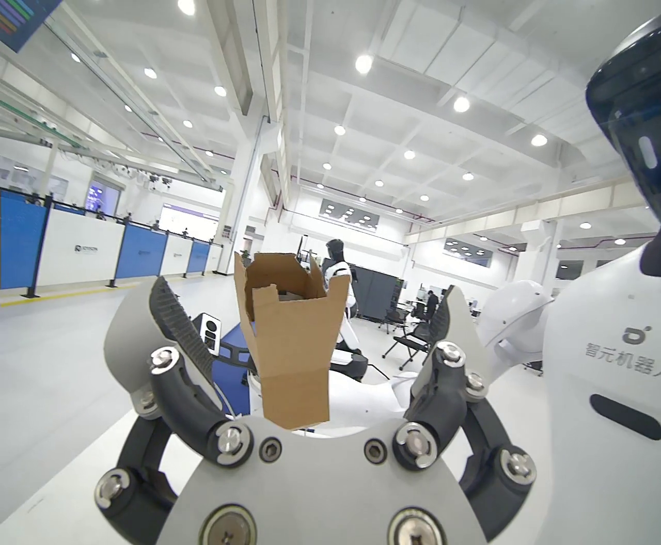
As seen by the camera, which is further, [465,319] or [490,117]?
[490,117]

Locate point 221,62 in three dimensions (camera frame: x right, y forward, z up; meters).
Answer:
(-1.351, 3.141, 2.914)

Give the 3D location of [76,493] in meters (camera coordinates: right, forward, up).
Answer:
(-0.418, 0.363, -0.364)

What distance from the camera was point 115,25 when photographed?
299.3 centimetres

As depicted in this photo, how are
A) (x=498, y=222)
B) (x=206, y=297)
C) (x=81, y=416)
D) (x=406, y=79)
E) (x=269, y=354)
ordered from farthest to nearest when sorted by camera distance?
(x=498, y=222), (x=206, y=297), (x=406, y=79), (x=81, y=416), (x=269, y=354)

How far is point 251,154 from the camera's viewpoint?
4791mm

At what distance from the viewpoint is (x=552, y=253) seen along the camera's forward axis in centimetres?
460.8

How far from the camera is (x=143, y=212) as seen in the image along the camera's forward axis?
6.01 metres

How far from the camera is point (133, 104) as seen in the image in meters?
4.17

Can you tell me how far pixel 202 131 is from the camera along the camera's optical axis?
5.59 m

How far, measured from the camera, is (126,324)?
7.8 cm

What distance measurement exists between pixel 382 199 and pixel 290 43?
4.30 m

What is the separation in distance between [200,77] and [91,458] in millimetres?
5166

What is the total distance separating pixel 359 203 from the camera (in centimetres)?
670.9

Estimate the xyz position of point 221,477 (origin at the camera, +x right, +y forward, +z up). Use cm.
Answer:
(-2.2, 5.3, -4.4)

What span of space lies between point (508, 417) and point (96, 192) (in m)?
8.57

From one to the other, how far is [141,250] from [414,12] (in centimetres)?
521.4

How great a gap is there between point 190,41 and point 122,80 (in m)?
1.73

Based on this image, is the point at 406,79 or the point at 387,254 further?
the point at 387,254

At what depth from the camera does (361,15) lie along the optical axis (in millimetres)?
2574

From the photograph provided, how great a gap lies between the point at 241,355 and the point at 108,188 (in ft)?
24.28

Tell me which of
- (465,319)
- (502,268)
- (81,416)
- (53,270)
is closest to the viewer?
(465,319)
